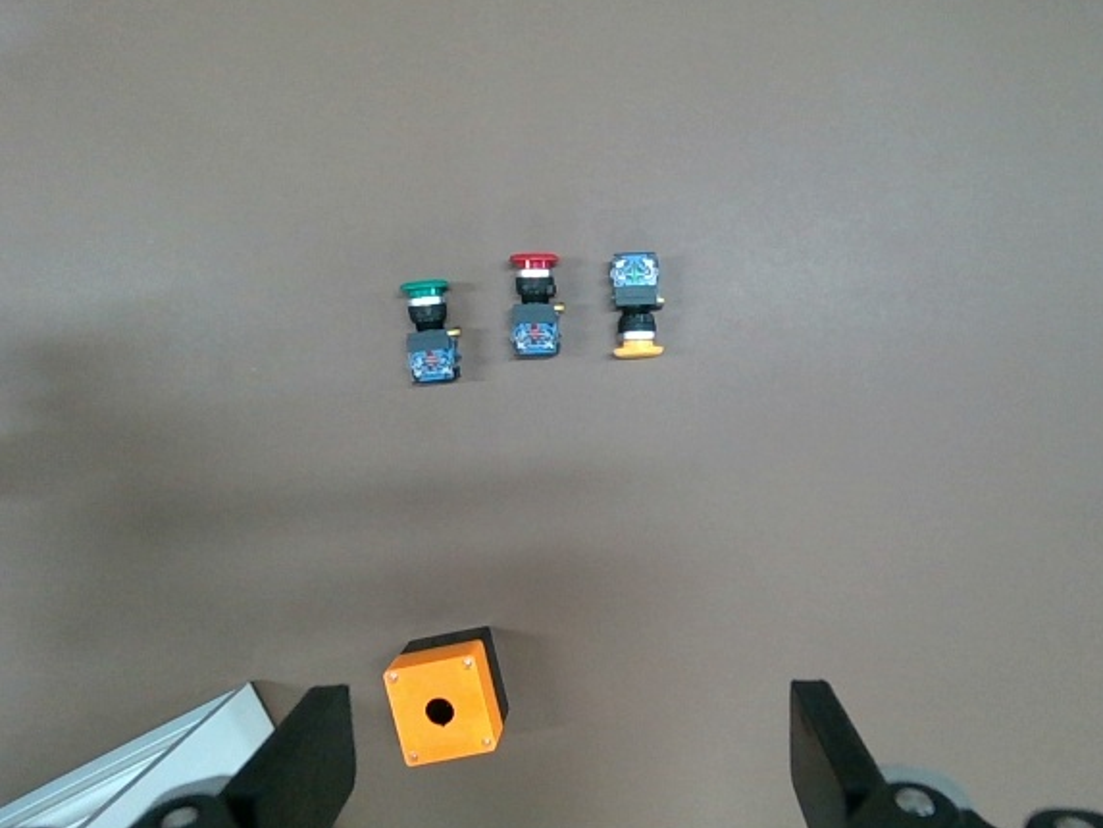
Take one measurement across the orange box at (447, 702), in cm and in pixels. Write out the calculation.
Actual size ≈ 9.1 cm
Edge pixels: (433, 638), (460, 755)
Size in the image = √((460 − 433)² + (755 − 638)²) = 120 px
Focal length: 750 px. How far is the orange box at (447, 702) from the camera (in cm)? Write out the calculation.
Distance = focal length × actual size / size in the image = 750 × 9.1 / 120 = 56.9 cm
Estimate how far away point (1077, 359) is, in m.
0.586
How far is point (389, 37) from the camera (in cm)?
57.4
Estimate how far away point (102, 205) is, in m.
0.593
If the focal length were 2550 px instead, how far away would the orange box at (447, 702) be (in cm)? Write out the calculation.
Distance = focal length × actual size / size in the image = 2550 × 9.1 / 120 = 193.4 cm
